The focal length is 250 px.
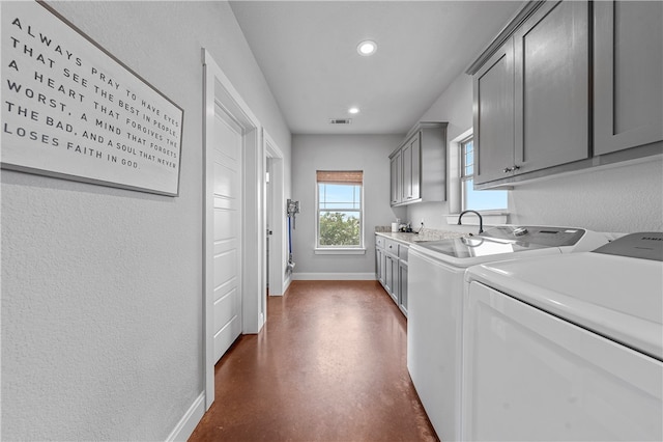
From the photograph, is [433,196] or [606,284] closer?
[606,284]

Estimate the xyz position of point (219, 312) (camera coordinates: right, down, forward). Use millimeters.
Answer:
(-897, 731, 2010)

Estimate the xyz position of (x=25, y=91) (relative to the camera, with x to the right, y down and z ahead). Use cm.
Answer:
(-72, -30, 59)

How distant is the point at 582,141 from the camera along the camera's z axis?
1086 millimetres

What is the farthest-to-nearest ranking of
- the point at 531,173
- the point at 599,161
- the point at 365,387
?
the point at 365,387, the point at 531,173, the point at 599,161

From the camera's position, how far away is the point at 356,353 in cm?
212

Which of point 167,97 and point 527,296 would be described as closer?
point 527,296

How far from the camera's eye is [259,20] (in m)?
1.96

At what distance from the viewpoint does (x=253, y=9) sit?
73.2 inches

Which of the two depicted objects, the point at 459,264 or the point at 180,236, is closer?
the point at 459,264

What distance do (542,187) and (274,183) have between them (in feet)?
10.0

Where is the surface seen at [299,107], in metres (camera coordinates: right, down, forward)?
(-0.44, -1.59, 3.53)

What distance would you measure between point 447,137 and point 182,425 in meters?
3.50

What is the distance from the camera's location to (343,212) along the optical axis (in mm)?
4824

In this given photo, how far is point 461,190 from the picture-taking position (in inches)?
118

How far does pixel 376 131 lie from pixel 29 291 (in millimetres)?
4531

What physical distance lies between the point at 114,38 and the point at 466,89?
2823 mm

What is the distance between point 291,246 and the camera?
462 cm

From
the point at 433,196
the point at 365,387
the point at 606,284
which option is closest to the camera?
the point at 606,284

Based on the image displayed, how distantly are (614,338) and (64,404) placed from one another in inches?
52.9

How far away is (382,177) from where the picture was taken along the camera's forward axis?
4738 millimetres

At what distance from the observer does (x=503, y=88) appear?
1571mm

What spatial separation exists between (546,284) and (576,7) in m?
1.27
